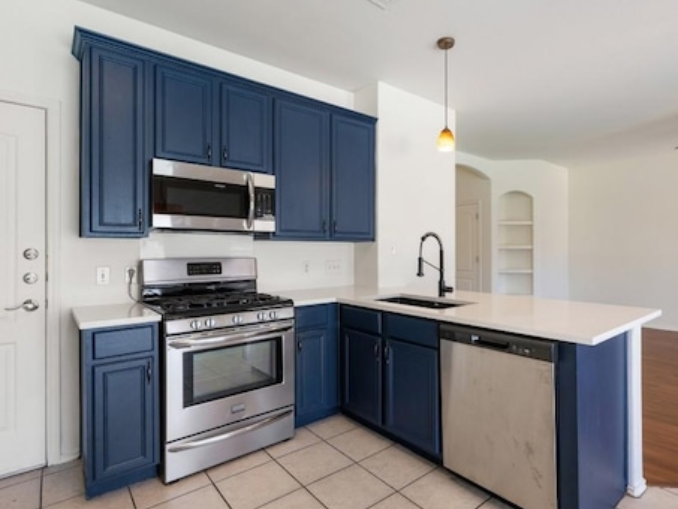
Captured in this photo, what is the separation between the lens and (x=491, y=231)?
20.2 ft

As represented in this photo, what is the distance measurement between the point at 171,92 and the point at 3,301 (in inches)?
59.4

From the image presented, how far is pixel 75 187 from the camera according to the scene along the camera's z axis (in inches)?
101

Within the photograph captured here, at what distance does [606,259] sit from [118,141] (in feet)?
23.0

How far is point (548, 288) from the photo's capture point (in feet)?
21.5

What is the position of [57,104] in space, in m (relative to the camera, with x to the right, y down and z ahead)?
(-1.62, -0.88, 2.52)

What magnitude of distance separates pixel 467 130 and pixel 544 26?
2.31 metres

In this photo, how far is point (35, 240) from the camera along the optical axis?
248 centimetres

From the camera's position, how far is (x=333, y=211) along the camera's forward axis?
3.27 metres

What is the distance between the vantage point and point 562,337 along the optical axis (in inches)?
60.5

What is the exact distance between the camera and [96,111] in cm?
234

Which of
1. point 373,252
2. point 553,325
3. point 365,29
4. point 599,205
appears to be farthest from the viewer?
point 599,205

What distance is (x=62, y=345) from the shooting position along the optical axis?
2.52 metres

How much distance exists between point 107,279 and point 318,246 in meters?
1.55

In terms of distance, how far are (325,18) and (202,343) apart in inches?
83.9

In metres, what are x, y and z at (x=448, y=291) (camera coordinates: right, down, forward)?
(0.84, 0.28, 2.90)

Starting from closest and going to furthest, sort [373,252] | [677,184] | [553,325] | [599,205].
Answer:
1. [553,325]
2. [373,252]
3. [677,184]
4. [599,205]

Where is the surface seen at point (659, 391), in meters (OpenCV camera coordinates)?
(2.89, 1.24, 3.24)

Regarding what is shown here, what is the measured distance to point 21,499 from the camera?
219 cm

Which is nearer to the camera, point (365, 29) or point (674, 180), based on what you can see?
point (365, 29)

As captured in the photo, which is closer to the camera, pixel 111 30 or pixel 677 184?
pixel 111 30

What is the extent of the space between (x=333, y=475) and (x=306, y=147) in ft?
7.44
